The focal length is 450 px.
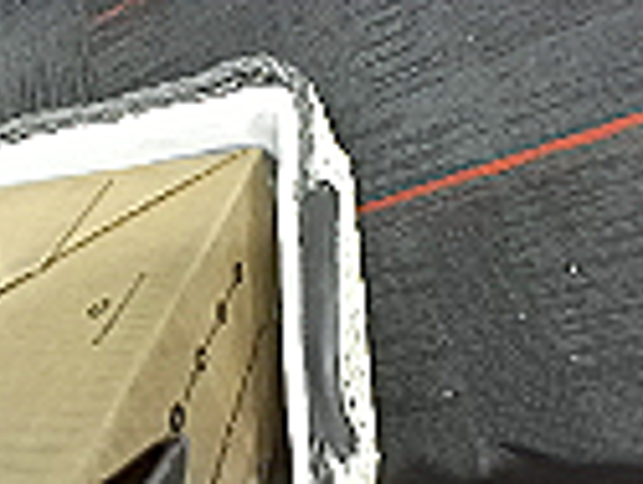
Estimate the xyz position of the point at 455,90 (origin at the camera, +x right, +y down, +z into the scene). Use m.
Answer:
(0.112, -0.129, 0.398)

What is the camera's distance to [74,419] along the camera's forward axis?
0.456 ft

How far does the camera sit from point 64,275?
22.3 cm

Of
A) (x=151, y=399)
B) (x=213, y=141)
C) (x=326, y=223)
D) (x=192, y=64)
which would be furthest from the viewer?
(x=192, y=64)

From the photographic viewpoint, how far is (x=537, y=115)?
1.247ft

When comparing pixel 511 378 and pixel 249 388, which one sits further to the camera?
pixel 511 378

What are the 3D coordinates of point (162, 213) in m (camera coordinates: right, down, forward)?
(-0.093, -0.017, 0.253)

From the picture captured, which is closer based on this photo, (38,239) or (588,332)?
(38,239)

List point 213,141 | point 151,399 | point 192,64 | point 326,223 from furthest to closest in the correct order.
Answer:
point 192,64
point 213,141
point 326,223
point 151,399

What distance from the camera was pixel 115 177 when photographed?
0.30 m

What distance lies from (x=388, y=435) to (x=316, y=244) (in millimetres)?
220

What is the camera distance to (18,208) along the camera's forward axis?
301 millimetres

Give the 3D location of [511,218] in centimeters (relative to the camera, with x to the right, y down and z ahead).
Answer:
(14.7, -1.8, 37.3)

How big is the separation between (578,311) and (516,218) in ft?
0.26

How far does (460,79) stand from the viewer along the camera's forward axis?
0.40 m

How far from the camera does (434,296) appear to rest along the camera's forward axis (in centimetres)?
37.7

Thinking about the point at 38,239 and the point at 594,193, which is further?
the point at 594,193

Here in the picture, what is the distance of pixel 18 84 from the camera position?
524 millimetres

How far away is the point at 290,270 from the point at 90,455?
0.387 feet

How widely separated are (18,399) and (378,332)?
279 mm

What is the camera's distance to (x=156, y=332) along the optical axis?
16.8cm

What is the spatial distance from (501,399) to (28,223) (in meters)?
0.36

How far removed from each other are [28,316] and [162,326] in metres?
0.08
